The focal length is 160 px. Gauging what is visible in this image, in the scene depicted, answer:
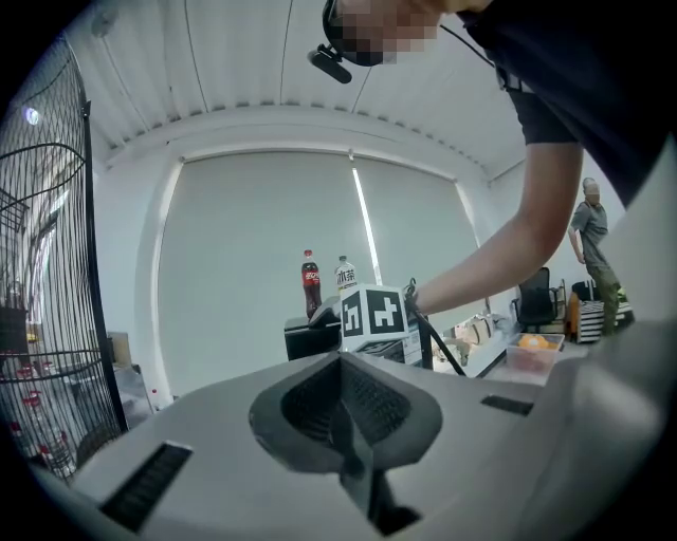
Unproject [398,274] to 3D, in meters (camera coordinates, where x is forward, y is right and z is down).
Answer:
(1.366, 0.561, 0.003)

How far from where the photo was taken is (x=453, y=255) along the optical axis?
5.300 feet

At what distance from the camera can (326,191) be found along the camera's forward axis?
4.427 feet

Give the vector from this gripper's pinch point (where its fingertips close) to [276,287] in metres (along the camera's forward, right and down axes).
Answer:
(0.992, -0.425, 0.048)

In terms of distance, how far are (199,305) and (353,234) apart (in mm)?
1327

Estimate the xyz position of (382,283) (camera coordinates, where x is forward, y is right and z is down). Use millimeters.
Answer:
(1310, 396, 83)

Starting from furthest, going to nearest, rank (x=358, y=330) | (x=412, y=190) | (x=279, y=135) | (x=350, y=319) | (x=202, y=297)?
(x=412, y=190), (x=279, y=135), (x=202, y=297), (x=350, y=319), (x=358, y=330)

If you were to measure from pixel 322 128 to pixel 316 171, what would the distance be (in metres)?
0.489

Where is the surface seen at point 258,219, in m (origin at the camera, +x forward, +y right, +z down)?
(1.156, -0.602, -0.432)

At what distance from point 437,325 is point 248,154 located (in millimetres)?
2507

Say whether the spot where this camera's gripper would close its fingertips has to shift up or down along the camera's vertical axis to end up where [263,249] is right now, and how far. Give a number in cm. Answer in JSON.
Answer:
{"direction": "up", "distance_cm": 23.2}

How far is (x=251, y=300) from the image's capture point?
1.041 meters

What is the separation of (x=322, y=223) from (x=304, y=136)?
0.958 m

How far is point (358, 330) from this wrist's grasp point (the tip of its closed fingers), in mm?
80

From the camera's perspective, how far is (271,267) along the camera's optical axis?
111.7cm

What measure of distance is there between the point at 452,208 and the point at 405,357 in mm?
2272

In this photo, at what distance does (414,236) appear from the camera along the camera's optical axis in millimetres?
1501

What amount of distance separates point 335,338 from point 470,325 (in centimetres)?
188.6

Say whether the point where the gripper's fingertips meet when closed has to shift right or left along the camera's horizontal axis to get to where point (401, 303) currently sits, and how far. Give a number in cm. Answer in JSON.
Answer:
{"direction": "right", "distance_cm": 8.2}

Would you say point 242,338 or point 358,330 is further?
point 242,338

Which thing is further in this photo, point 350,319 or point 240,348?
point 240,348

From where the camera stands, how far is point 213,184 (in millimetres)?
1107

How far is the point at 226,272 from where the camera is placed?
1.030 m

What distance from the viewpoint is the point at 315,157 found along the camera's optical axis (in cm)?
140.2

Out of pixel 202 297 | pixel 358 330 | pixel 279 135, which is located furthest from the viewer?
pixel 279 135

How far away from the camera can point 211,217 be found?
106.1 centimetres

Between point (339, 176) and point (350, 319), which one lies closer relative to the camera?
point (350, 319)
